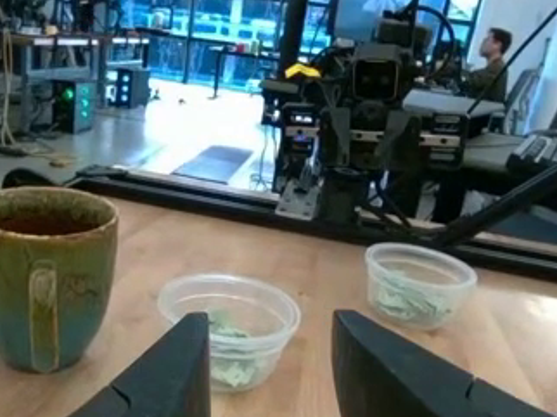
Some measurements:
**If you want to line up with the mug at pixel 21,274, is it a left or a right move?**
left

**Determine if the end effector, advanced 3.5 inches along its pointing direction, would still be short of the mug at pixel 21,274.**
Yes

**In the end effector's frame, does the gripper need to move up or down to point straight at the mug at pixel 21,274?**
Down

